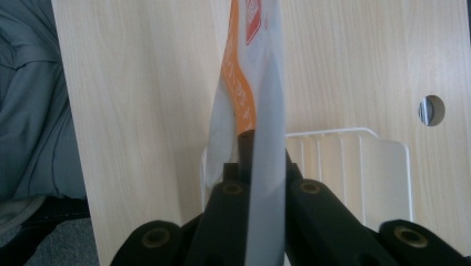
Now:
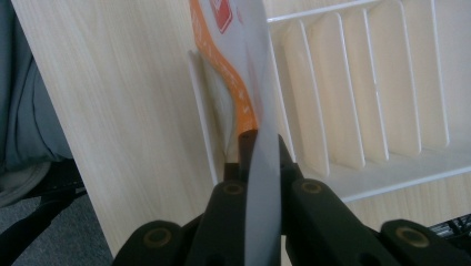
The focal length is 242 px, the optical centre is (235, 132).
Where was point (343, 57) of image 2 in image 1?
[302, 167]
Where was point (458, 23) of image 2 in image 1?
[375, 154]
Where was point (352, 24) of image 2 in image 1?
[310, 145]
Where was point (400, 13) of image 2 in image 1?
[340, 144]
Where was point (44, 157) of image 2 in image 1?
[49, 194]
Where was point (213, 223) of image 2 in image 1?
on the gripper
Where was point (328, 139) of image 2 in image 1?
hidden
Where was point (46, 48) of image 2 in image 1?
[85, 122]
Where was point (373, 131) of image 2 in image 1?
hidden
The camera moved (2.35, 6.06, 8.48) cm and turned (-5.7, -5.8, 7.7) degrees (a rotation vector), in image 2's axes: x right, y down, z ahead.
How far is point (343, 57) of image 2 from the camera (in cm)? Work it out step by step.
Match in image 1: (302, 167)
Lens distortion: small
Without the rotation = (302, 167) rotated by (5.7, 5.8, -7.7) degrees = (331, 132)
Shift in y = 132 - 57 = 75 px
Pixels from centre = 132 - 132 = 0 px
Depth = (focal length * move down - pixels from centre * move ahead) / shift = (242 * 6.06 - 0 * 8.48) / 75 = (1466.52 - 0) / 75 = 1466.52 / 75 = 19.6 cm
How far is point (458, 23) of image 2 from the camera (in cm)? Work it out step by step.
Match in image 1: (375, 154)
Lens distortion: small
Without the rotation = (375, 154) rotated by (5.7, 5.8, -7.7) degrees = (410, 109)
Shift in y = 109 - 23 = 86 px
Pixels from centre = 109 - 132 = -23 px
Depth = (focal length * move down - pixels from centre * move ahead) / shift = (242 * 6.06 - (-23) * 8.48) / 86 = (1466.52 - (-195.04)) / 86 = 1661.56 / 86 = 19.3 cm
